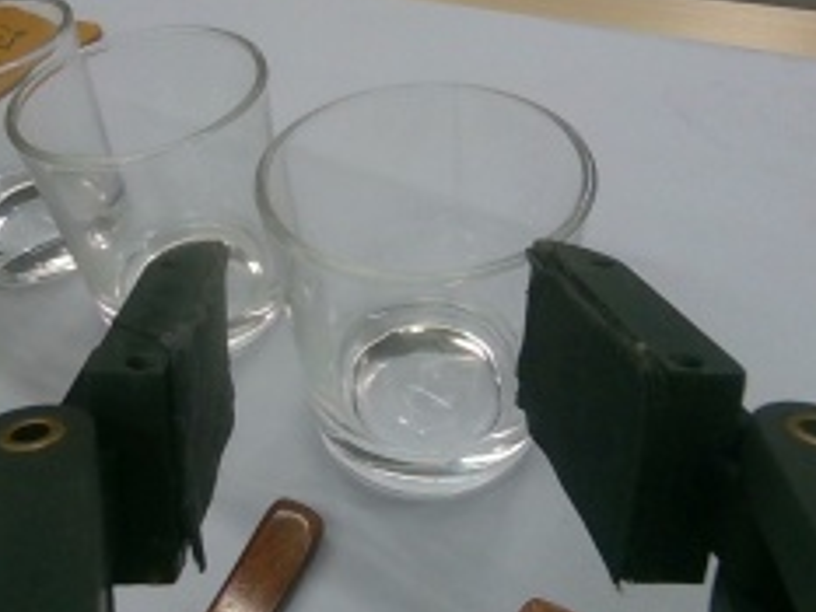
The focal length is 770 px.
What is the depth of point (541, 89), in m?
0.35
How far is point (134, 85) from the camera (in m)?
0.24
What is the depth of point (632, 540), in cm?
7.7
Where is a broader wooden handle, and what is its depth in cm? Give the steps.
Location: (253, 592)
Endpoints: (230, 579), (278, 608)
Span in pixels = sqrt((278 - 230)^2 + (608 - 579)^2) = 56 px
Real span: about 1.3 cm
Distance from the camera = focal length * real span / span in pixels = 770 * 1.3 / 56 = 17.9 cm
